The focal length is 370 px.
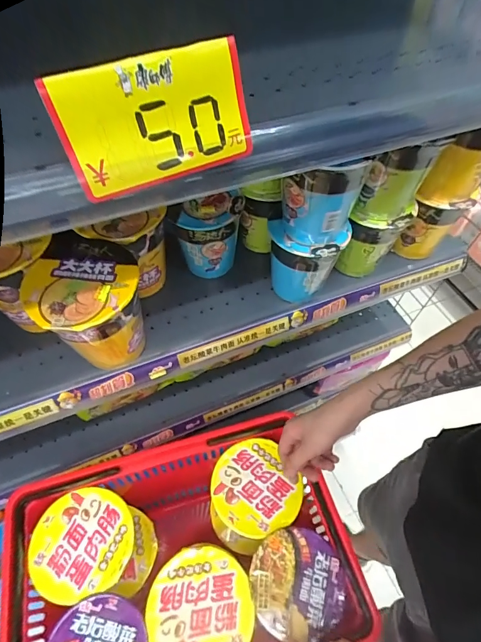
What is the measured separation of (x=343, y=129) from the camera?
0.310 meters

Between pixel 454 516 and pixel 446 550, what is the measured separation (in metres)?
0.035

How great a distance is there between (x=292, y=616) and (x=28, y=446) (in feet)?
1.647

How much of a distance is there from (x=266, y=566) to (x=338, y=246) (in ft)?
1.515

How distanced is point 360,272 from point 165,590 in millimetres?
539

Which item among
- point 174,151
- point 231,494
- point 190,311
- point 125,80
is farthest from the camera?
point 231,494

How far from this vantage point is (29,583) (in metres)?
0.514

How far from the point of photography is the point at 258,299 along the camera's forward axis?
21.87 inches

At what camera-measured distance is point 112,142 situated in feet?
0.814

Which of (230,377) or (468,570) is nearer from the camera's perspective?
(468,570)

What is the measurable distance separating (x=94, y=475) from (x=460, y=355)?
0.541 metres

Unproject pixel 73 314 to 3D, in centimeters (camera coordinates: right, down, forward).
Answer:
(-16.7, -0.7, 36.7)

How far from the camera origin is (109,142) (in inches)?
9.75

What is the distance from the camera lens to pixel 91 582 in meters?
0.516

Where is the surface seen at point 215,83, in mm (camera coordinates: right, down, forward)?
(-17, -163, 251)

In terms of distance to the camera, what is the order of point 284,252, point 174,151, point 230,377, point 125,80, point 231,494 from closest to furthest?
1. point 125,80
2. point 174,151
3. point 284,252
4. point 231,494
5. point 230,377

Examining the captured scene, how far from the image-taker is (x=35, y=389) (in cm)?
46.5

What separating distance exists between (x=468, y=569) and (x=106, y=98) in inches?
18.89

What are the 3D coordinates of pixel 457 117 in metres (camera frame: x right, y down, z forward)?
(0.213, -0.199, 0.360)

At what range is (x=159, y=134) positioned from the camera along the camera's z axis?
25.5cm

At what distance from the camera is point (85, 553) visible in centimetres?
53.7

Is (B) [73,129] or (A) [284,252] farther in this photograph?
(A) [284,252]

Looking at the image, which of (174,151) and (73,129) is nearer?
(73,129)
